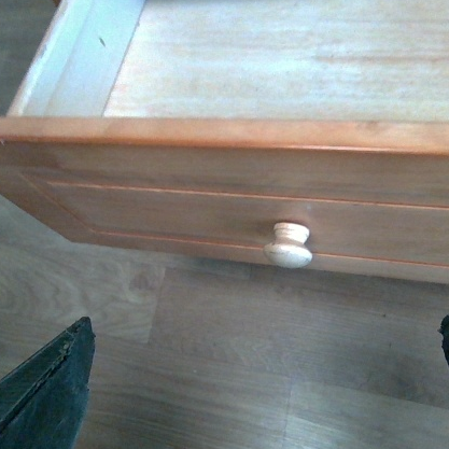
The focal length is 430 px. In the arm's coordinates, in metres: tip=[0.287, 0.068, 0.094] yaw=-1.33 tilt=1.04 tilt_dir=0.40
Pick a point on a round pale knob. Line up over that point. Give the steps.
Round pale knob: pixel (288, 253)
Going straight down, the gripper lands at: (331, 436)
Error right in the picture ≈ -0.002 m
Error up in the picture ≈ 0.064 m
Picture right, in the arm's axes = (cos(yaw), sin(yaw)) = (cos(-1.33), sin(-1.33)) = (0.238, -0.971)
Picture up, in the arm's axes = (-sin(yaw), cos(yaw)) = (0.971, 0.238)
Move = error right * picture right + error up * picture up = -0.002 * (0.238, -0.971) + 0.064 * (0.971, 0.238) = (0.062, 0.017) m
Goal = tip + move = (0.287, 0.068) + (0.062, 0.017) = (0.349, 0.085) m
Length of the move = sqrt(0.062^2 + 0.017^2) = 0.064 m
Lined up before moving (within 0.02 m)? 0.064 >= 0.02, so no
